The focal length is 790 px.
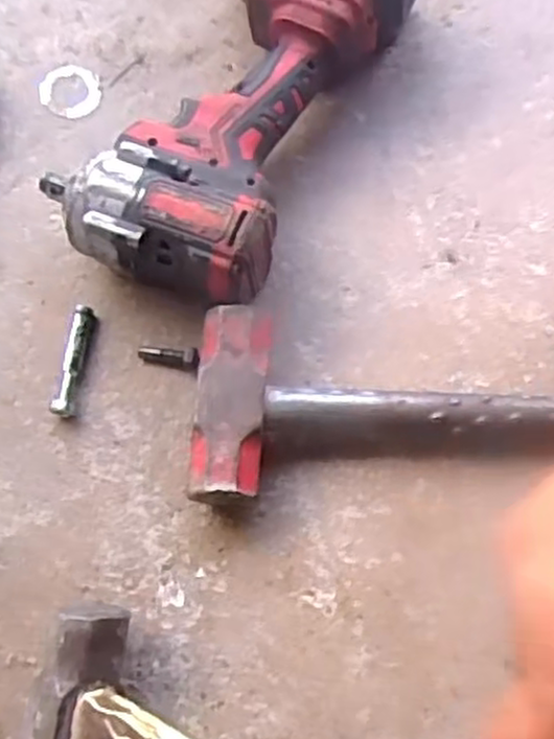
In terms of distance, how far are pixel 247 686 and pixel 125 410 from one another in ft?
0.560

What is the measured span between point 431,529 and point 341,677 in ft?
0.308

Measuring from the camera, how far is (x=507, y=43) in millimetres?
529

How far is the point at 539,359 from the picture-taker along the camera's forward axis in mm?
465

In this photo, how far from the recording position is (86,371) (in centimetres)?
48.4

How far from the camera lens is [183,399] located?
475 mm

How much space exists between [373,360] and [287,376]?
0.053 metres

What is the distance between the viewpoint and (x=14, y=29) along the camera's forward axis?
0.553 meters

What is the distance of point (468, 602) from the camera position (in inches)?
16.84

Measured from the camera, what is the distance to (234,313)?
0.448m

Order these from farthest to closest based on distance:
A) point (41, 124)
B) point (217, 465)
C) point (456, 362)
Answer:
point (41, 124), point (456, 362), point (217, 465)

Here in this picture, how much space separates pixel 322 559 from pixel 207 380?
0.393ft

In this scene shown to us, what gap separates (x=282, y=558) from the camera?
44.5 centimetres

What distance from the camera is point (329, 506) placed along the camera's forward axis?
45.2 cm

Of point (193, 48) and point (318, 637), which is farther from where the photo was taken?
point (193, 48)

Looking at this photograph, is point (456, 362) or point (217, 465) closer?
point (217, 465)

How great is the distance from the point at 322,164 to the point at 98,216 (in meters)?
0.155

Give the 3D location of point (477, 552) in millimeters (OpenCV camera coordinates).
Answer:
(113, 103, 433)

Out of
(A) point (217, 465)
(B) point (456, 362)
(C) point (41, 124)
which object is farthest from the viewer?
(C) point (41, 124)

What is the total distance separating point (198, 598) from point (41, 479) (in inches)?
4.49

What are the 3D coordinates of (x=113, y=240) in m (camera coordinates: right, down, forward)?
(-0.088, -0.070, 0.440)

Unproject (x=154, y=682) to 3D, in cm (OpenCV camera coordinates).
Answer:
(-6.4, 16.8, 42.9)

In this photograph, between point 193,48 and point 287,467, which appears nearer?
point 287,467
